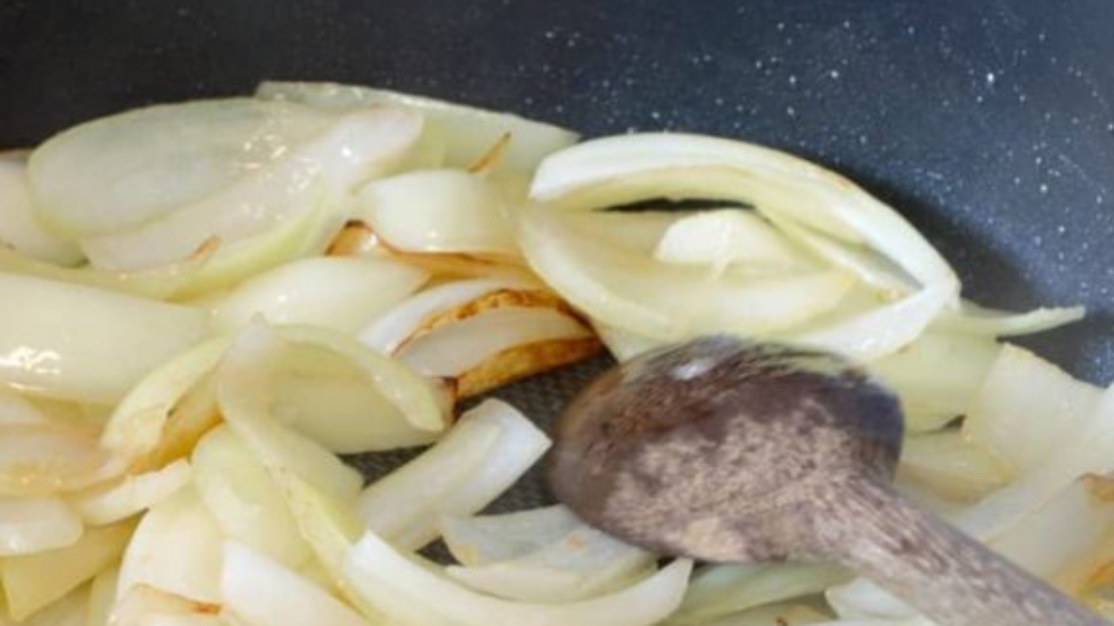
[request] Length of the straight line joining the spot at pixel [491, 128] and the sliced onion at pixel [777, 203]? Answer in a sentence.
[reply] A string stretched from the spot at pixel [491, 128] to the sliced onion at pixel [777, 203] would measure 53 millimeters.
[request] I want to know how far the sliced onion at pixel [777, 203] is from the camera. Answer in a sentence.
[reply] The image puts the sliced onion at pixel [777, 203] at a depth of 518 millimeters.
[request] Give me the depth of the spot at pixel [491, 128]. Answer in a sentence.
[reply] The distance between the lens and the spot at pixel [491, 128] is 538 millimeters.
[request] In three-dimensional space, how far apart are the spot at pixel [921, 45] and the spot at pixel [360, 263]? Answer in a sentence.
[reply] Taking depth into account, the spot at pixel [921, 45] and the spot at pixel [360, 263] are 102 millimeters apart.
